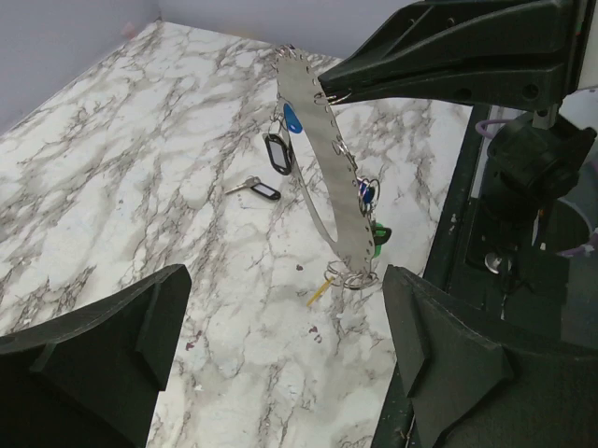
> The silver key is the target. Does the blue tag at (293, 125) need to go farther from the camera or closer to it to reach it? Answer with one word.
farther
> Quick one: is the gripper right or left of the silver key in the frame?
right
